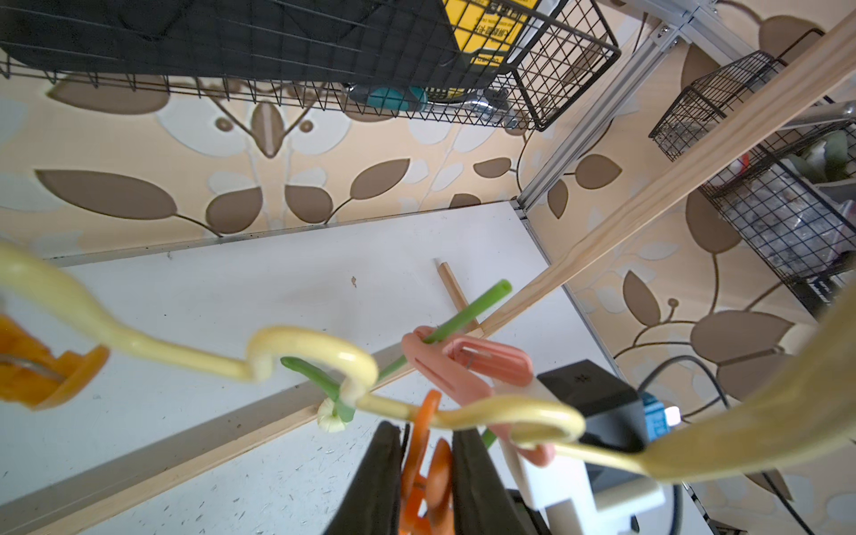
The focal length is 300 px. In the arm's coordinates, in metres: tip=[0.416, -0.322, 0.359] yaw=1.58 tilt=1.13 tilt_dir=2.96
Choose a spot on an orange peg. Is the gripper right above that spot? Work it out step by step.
Orange peg: at (433, 473)
Where the gripper would land: (321, 479)
Error right in the image ≈ -0.006 m (as if seen from straight overhead; perspective puts the point's pixel right of the landing spot)
Error up in the image ≈ -0.010 m (as if seen from straight overhead; perspective puts the point's pixel above the landing spot)
Image right, in the arm's axes = (cos(yaw), sin(yaw)) = (cos(1.58), sin(1.58)) = (-0.009, 1.000)
Image up, in the arm's axes = (-sin(yaw), cos(yaw)) = (-1.000, -0.009)
Move = error right · image right + error up · image up = -0.006 · (-0.009, 1.000) + (-0.010) · (-1.000, -0.009) = (0.010, -0.006) m
Target = tip + move = (0.416, -0.322) + (0.010, -0.006) = (0.426, -0.328) m
Distance to move = √(0.010² + (-0.006)²) = 0.012 m
Lined up (within 0.02 m)? 0.012 < 0.02, so yes
